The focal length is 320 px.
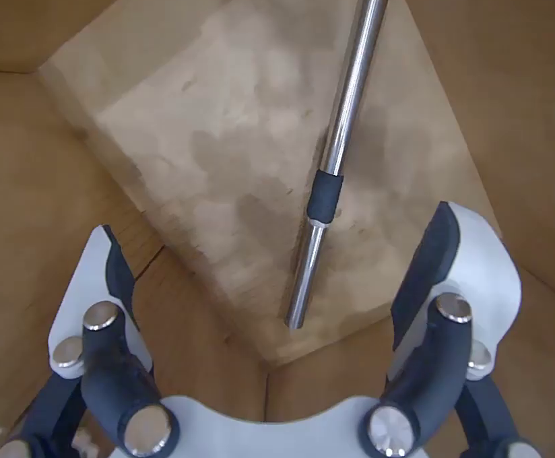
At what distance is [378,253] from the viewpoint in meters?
0.24

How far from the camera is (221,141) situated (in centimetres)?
21.8

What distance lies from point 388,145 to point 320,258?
0.10 metres

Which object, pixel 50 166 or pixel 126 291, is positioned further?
pixel 50 166

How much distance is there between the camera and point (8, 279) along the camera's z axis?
14.0cm

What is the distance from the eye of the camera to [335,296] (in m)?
0.26

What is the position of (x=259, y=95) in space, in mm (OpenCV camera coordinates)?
(-13, -83, 204)

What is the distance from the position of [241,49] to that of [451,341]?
0.627 ft

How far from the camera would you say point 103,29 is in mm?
190

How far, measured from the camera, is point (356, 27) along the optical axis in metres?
0.18

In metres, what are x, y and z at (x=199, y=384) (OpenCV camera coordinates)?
(-0.049, 0.097, 0.212)

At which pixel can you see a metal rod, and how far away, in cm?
(335, 163), 20.9 cm

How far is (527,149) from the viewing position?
148mm

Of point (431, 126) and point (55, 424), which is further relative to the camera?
point (431, 126)

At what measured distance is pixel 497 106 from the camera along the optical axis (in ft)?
0.50

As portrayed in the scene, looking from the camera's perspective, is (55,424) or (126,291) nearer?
(55,424)

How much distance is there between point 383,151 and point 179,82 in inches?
5.58

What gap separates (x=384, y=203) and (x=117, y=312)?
18.7cm
